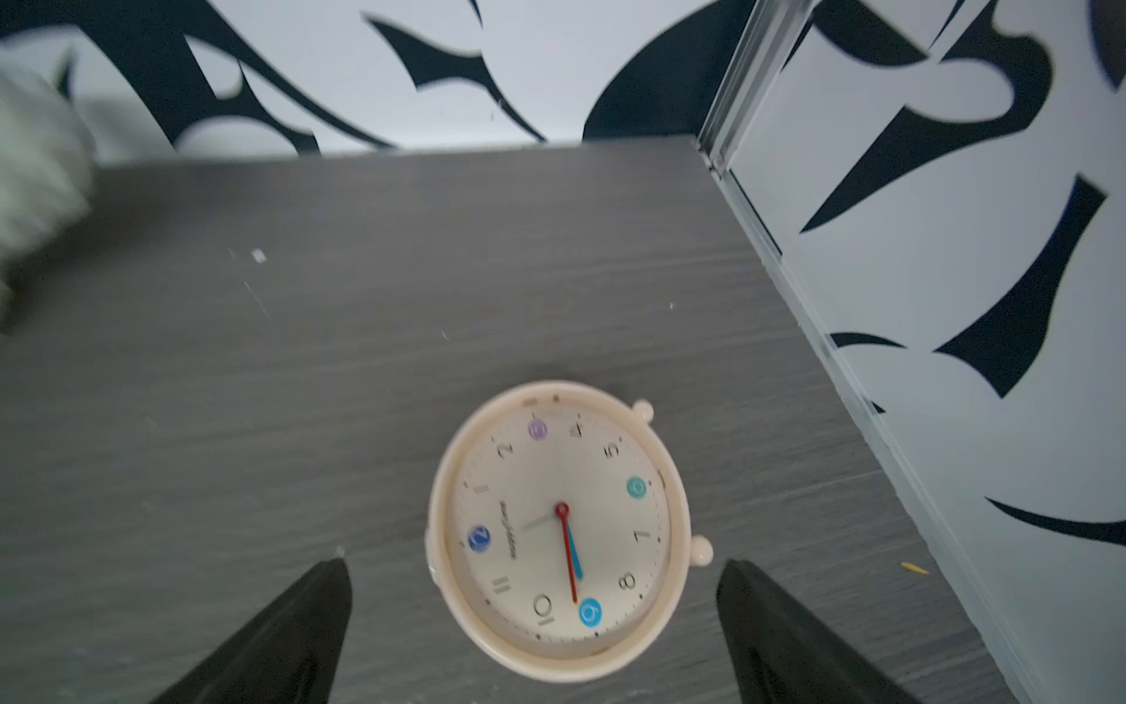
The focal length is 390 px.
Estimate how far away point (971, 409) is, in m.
0.266
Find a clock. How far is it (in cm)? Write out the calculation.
Position in the image: (558, 487)
Endpoints: (435, 584), (681, 479)
Size in the image = sqrt((681 - 435)^2 + (584 - 479)^2) = 267 px
True size ≈ 12.0 cm
Depth = focal length * true size / size in the image = 390 * 12.0 / 267 = 17.5 cm
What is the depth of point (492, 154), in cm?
38.6
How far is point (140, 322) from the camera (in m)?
0.256
